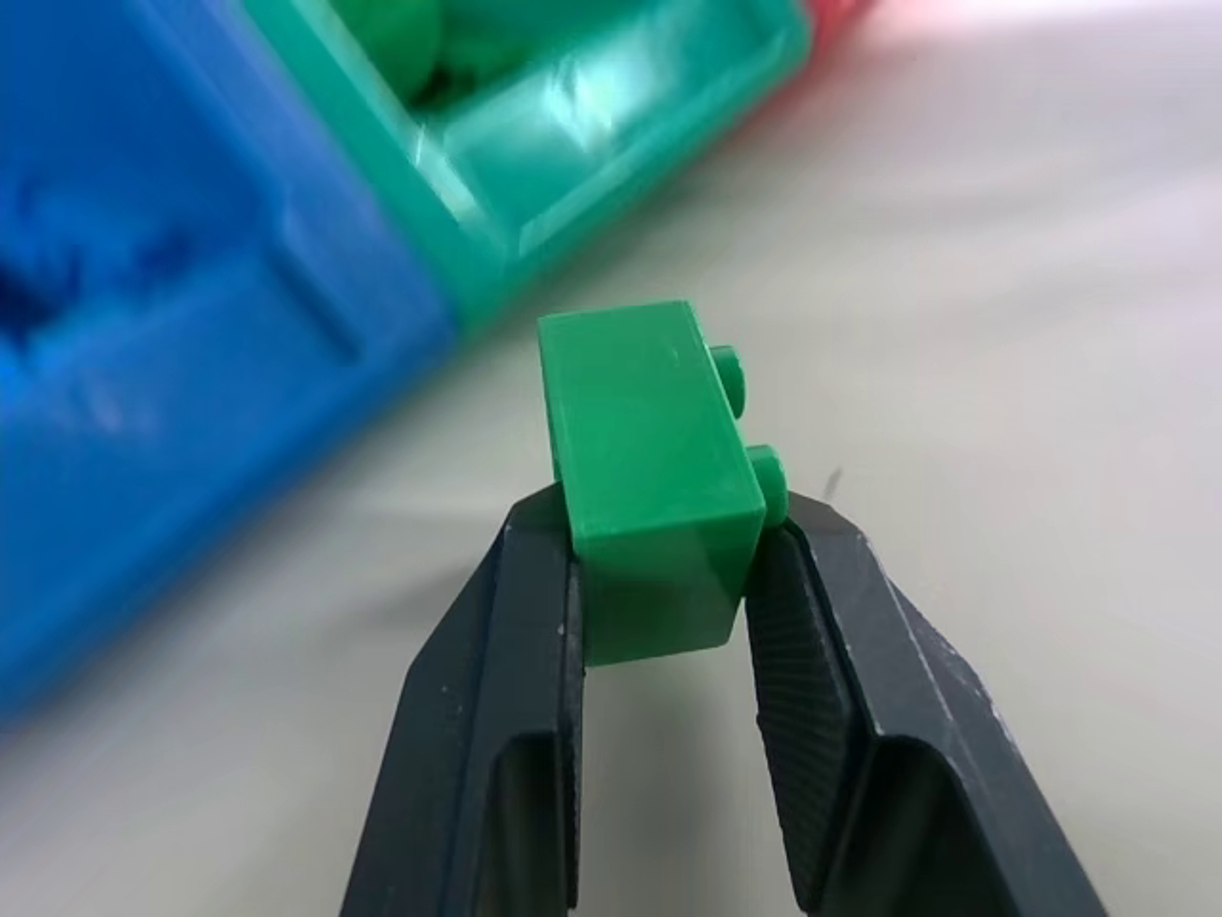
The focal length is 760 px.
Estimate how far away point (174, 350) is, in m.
0.101
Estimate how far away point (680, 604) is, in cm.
8.5
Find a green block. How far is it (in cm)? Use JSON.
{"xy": [673, 505], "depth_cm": 7.5}
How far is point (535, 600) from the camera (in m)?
0.068
